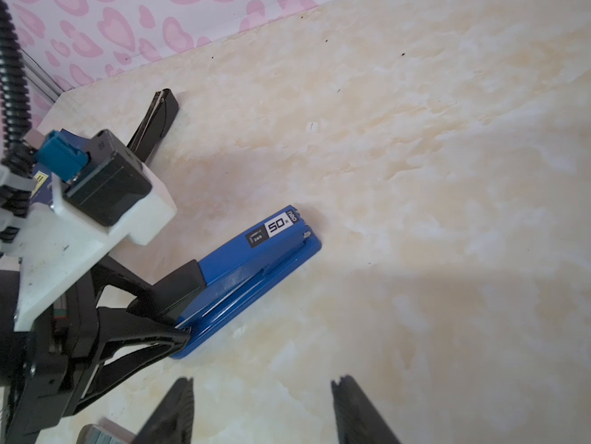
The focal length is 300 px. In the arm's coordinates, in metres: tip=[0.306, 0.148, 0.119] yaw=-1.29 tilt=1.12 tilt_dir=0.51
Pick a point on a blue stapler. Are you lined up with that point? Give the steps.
Blue stapler: pixel (255, 256)
Spot straight below the gripper: (337, 415)
Gap right in the picture: about -0.036 m
Gap up in the picture: about 0.088 m
Picture right, in the arm's axes = (cos(yaw), sin(yaw)) = (cos(-1.29), sin(-1.29)) = (0.277, -0.961)
Picture up, in the arm's axes = (-sin(yaw), cos(yaw)) = (0.961, 0.277)
Move = gap right * picture right + gap up * picture up = -0.036 * (0.277, -0.961) + 0.088 * (0.961, 0.277) = (0.075, 0.059) m
Goal = tip + move = (0.306, 0.148) + (0.075, 0.059) = (0.381, 0.207) m
Length of the move = sqrt(0.075^2 + 0.059^2) = 0.095 m
Lined up (within 0.02 m)? 0.095 >= 0.02, so no
